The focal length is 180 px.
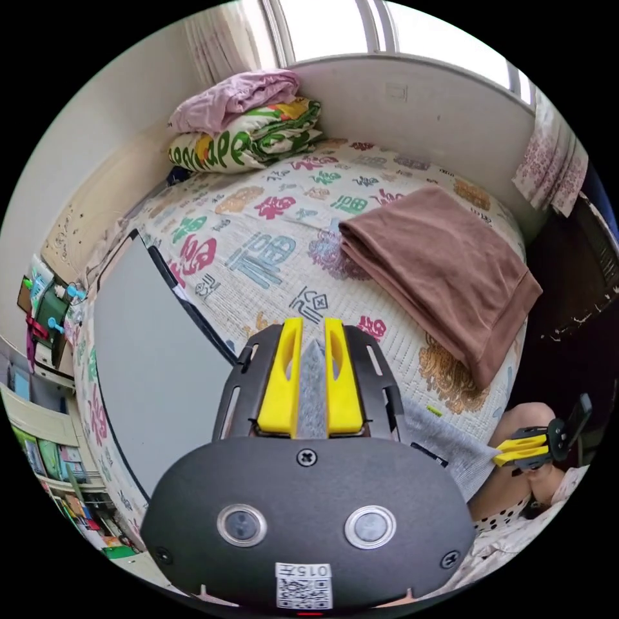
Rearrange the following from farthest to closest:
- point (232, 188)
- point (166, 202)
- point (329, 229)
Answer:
point (166, 202), point (232, 188), point (329, 229)

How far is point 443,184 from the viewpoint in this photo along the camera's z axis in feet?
1.792

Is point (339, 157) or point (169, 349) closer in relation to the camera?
point (169, 349)

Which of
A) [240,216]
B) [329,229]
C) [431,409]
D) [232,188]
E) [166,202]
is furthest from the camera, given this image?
[166,202]

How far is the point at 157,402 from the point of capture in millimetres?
297

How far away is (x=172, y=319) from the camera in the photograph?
1.270 ft

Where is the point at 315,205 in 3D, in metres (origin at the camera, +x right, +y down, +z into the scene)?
(0.014, -0.356, 0.524)

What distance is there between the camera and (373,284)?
36.8 centimetres

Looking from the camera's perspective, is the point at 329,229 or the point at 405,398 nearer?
the point at 405,398

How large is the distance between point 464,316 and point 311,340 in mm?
295

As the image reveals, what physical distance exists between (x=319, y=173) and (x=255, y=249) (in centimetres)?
50.4

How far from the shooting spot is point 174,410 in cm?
29.0

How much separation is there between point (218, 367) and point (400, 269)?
40.1 cm

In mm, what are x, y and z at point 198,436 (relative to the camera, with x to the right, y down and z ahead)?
(-219, 235, 266)

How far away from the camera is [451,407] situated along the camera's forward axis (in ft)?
0.804

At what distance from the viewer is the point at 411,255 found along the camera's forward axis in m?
0.319

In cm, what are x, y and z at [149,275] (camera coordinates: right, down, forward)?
(-58.5, -14.8, 49.1)

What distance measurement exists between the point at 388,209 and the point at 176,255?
685 mm

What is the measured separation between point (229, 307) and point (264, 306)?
0.086 m

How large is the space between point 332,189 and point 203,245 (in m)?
0.492

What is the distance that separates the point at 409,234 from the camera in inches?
13.10

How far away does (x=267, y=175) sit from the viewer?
0.708m

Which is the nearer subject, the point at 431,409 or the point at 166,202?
the point at 431,409
